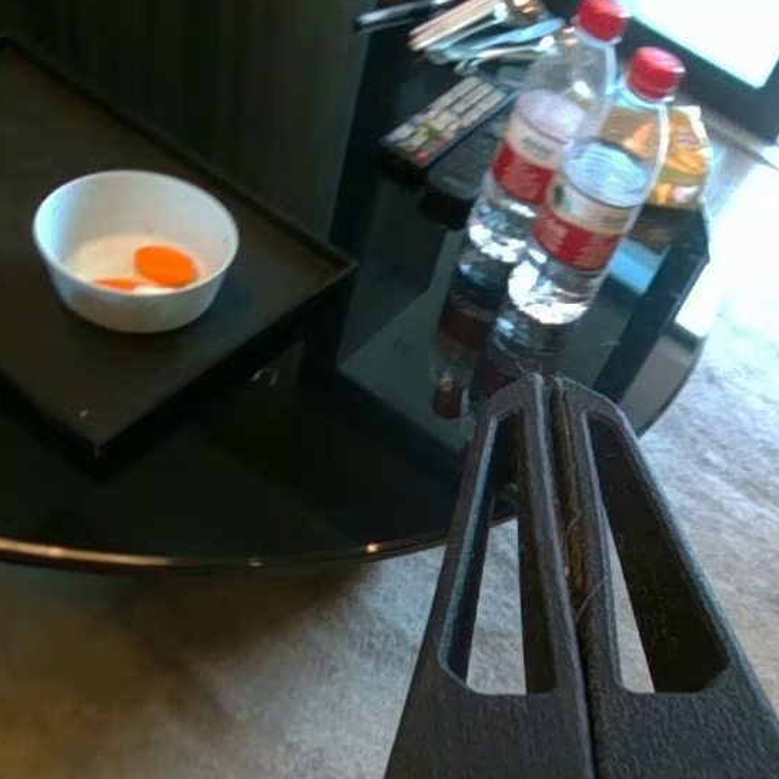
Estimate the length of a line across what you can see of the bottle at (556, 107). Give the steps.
Physical size ≈ 22.4 cm
Edge pixels: (463, 271), (617, 2)
Size in pixels = √((617 − 463)² + (271 − 2)²) = 310 px
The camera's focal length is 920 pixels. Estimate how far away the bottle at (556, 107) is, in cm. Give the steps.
Distance from the camera = focal length × physical size ÷ size in pixels = 920 × 22.4 ÷ 310 = 66.5 cm
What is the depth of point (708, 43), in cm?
188.6
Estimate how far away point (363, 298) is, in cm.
67.0
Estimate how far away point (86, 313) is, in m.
0.56
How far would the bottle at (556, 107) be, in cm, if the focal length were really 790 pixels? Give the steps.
Distance from the camera = focal length × physical size ÷ size in pixels = 790 × 22.4 ÷ 310 = 57.1 cm
